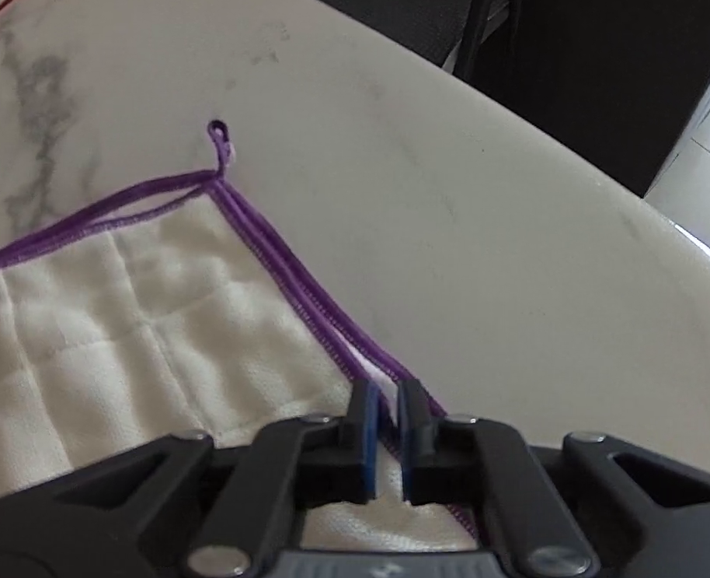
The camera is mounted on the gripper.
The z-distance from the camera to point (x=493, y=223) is 215 millimeters.
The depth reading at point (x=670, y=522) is 59 millimeters.
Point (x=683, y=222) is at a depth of 1104 millimeters.
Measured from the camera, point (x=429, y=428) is 104 millimeters away.
